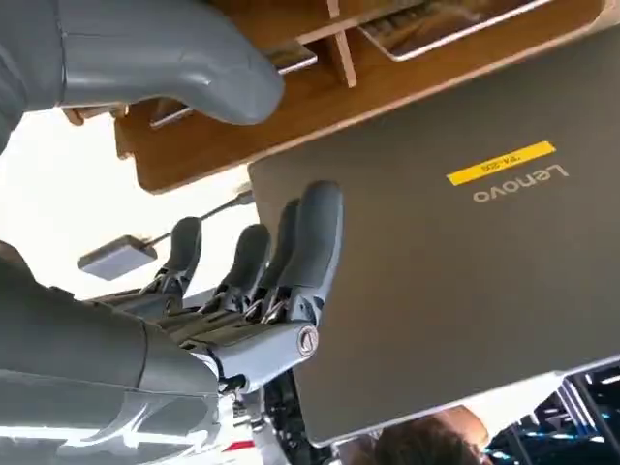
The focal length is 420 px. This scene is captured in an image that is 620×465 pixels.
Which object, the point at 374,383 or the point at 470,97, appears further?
the point at 470,97

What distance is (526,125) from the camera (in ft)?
1.058

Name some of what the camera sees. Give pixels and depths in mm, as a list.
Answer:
- tray (273, 139): 168 mm

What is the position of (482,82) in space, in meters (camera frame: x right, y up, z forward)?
(0.145, 0.127, 0.366)

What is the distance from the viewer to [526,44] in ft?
0.551

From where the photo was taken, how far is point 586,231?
10.10 inches

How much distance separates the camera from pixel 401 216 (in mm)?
291

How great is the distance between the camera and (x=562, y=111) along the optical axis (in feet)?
1.062

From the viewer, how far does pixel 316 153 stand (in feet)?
1.146

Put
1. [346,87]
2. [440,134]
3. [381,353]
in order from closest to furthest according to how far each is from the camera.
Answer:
[346,87], [381,353], [440,134]

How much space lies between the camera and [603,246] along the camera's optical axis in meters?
0.248

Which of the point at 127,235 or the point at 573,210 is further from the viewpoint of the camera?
the point at 127,235

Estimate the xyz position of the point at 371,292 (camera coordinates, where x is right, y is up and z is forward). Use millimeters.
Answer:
(37, -36, 259)

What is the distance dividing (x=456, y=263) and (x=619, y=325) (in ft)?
0.270

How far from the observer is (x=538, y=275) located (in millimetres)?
245

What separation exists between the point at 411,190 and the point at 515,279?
0.305 ft

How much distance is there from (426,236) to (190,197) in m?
0.235

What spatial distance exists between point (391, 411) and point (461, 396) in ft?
0.115
